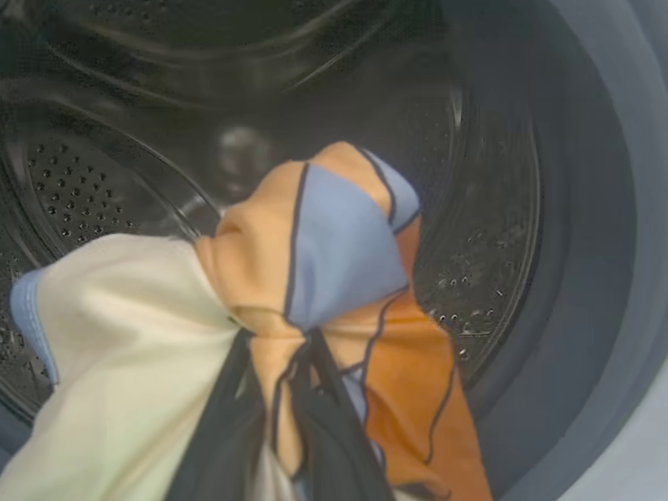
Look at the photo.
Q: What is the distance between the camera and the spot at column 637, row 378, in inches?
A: 7.3
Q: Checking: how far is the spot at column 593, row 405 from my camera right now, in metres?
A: 0.185
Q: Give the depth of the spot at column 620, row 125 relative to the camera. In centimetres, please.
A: 13.7
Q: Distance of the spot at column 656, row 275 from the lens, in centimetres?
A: 16.4
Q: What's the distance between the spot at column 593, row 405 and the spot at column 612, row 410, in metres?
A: 0.012
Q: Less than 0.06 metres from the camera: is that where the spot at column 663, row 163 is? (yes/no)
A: No
